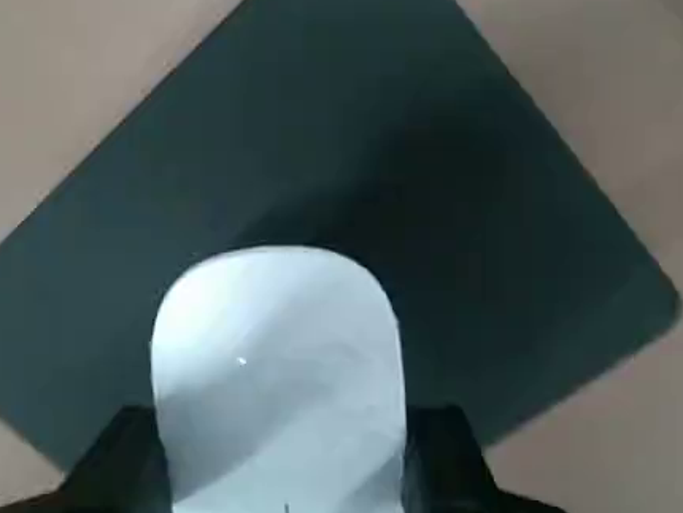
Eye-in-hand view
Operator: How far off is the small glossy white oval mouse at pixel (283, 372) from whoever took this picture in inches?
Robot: 5.1 inches
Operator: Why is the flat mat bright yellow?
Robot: It isn't; it's dark green-grey.
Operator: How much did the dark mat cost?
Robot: Can't tell from the photo.
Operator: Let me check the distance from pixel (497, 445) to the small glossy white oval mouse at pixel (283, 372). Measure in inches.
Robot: 4.8 inches
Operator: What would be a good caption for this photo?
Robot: A smooth white rounded object between black gripper fingers, above a dark mat on a beige surface.
